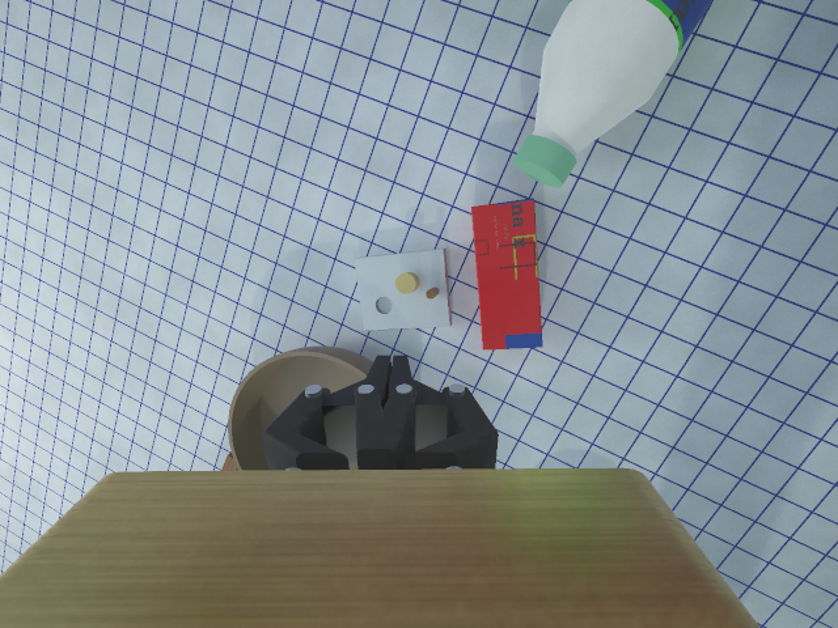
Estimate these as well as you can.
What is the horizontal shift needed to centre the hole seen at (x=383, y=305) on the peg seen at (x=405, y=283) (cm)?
2.5
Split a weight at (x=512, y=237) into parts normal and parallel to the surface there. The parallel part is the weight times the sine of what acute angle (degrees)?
0
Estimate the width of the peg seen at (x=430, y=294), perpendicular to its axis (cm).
0.6
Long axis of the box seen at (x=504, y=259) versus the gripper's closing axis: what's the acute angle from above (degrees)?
84
